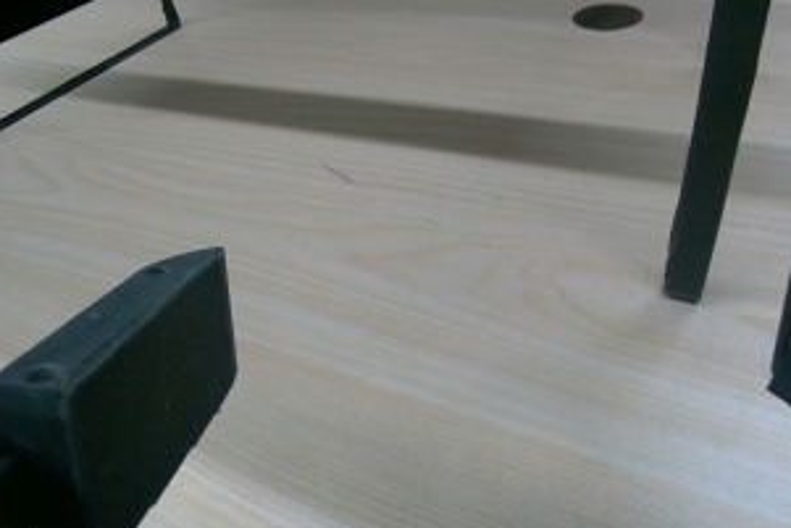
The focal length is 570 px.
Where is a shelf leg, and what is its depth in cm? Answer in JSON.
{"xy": [713, 114], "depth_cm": 15.3}
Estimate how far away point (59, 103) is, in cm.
39.2
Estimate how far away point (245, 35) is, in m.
0.445
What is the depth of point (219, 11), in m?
0.495
